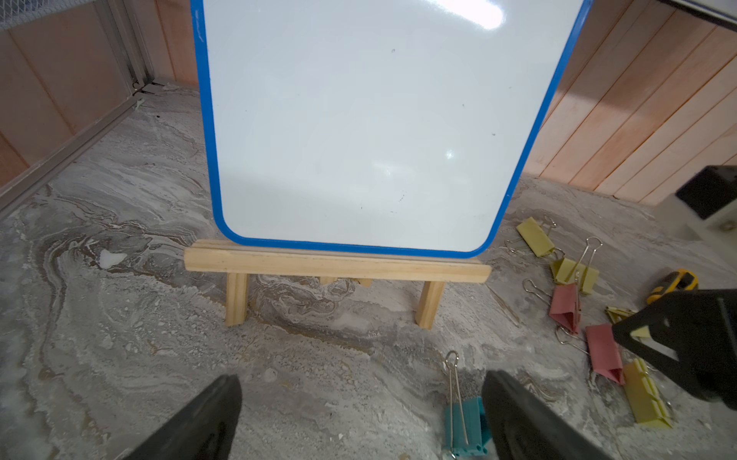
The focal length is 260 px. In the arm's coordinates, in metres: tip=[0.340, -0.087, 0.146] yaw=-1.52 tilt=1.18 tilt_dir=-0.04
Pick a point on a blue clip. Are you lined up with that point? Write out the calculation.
Blue clip: pixel (477, 428)
Going straight down, the gripper lands at: (323, 425)
Offset right in the picture ≈ 0.100 m
Offset up in the picture ≈ -0.004 m
Picture right, in the arm's axes = (cos(yaw), sin(yaw)) = (cos(-1.52), sin(-1.52)) = (0.051, -0.999)
Picture up, in the arm's axes = (-sin(yaw), cos(yaw)) = (0.999, 0.051)
Move = offset right × picture right + offset up × picture up = 0.100 × (0.051, -0.999) + (-0.004) × (0.999, 0.051) = (0.001, -0.100) m
Target = tip + move = (0.340, -0.087) + (0.001, -0.100) = (0.341, -0.187) m
Distance to move = √(0.001² + (-0.100)²) = 0.100 m
Lined up (within 0.02 m)? 0.100 ≥ 0.02, so no
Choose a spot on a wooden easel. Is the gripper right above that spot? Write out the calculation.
Wooden easel: pixel (211, 254)
Going straight down, the gripper lands at: (323, 425)
Offset right in the picture ≈ -0.088 m
Offset up in the picture ≈ 0.076 m
Picture right, in the arm's axes = (cos(yaw), sin(yaw)) = (cos(-1.52), sin(-1.52)) = (0.051, -0.999)
Picture up, in the arm's axes = (-sin(yaw), cos(yaw)) = (0.999, 0.051)
Move = offset right × picture right + offset up × picture up = -0.088 × (0.051, -0.999) + 0.076 × (0.999, 0.051) = (0.071, 0.092) m
Target = tip + move = (0.340, -0.087) + (0.071, 0.092) = (0.411, 0.005) m
Distance to move = √(0.071² + 0.092²) = 0.116 m
Lined up (within 0.02 m)? 0.116 ≥ 0.02, so no
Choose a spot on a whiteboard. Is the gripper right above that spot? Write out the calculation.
Whiteboard: pixel (374, 107)
Going straight down, the gripper lands at: (323, 425)
Offset right in the picture ≈ -0.001 m
Offset up in the picture ≈ 0.127 m
Picture right, in the arm's axes = (cos(yaw), sin(yaw)) = (cos(-1.52), sin(-1.52)) = (0.051, -0.999)
Picture up, in the arm's axes = (-sin(yaw), cos(yaw)) = (0.999, 0.051)
Move = offset right × picture right + offset up × picture up = -0.001 × (0.051, -0.999) + 0.127 × (0.999, 0.051) = (0.127, 0.007) m
Target = tip + move = (0.340, -0.087) + (0.127, 0.007) = (0.467, -0.080) m
Distance to move = √(0.127² + 0.007²) = 0.127 m
Lined up (within 0.02 m)? 0.127 ≥ 0.02, so no
